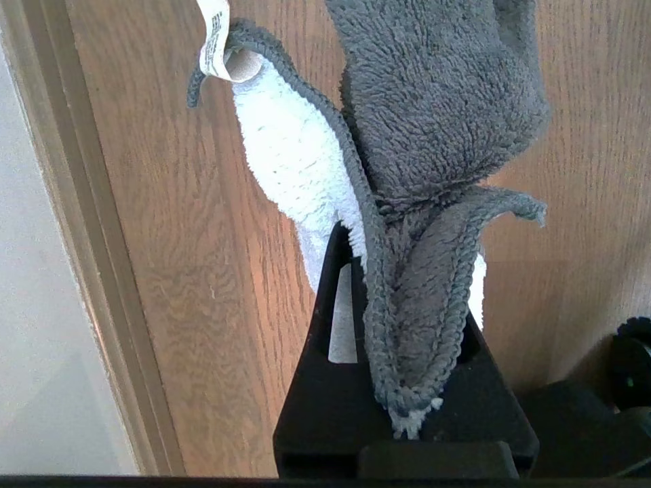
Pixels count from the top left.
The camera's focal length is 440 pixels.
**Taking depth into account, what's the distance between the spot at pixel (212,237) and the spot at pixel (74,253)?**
13.4 cm

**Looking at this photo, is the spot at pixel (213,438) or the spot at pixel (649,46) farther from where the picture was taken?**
the spot at pixel (213,438)

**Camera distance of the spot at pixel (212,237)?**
49.6 cm

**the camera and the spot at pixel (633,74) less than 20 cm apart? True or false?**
false

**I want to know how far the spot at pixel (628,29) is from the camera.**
38.7 cm

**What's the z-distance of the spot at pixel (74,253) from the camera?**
43.7 cm

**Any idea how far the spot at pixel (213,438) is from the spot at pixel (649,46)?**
68.7 cm

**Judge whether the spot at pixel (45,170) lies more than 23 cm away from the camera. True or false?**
true

